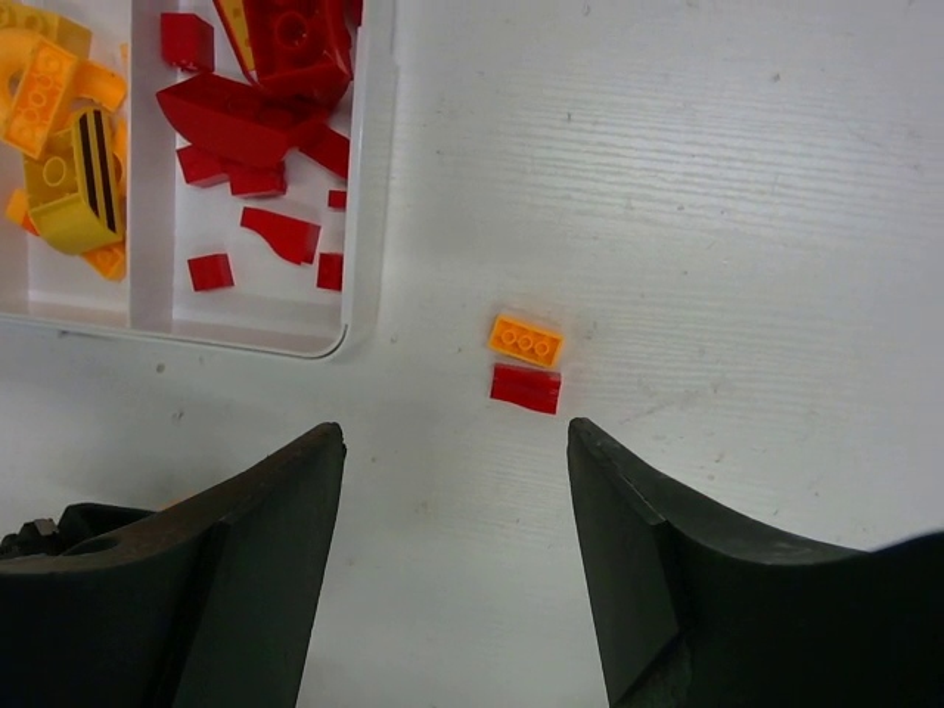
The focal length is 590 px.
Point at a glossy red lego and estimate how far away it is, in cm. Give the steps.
Pixel: (292, 236)
Edges: (240, 225), (317, 247)
Size in pixels = sqrt((317 - 240)^2 + (247 - 225)^2) = 80 px
Actual size: about 3.5 cm
Depth = focal length * actual size / size in pixels = 590 * 3.5 / 80 = 25.8 cm
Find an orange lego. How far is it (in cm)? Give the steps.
Pixel: (519, 339)
Edges: (493, 331), (559, 353)
Size in pixels = sqrt((559 - 493)^2 + (353 - 331)^2) = 70 px
Actual size: about 3.2 cm
Depth = focal length * actual size / size in pixels = 590 * 3.2 / 70 = 27.0 cm
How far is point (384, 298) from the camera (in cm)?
28.2
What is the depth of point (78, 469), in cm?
32.3
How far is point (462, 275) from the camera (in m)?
0.275
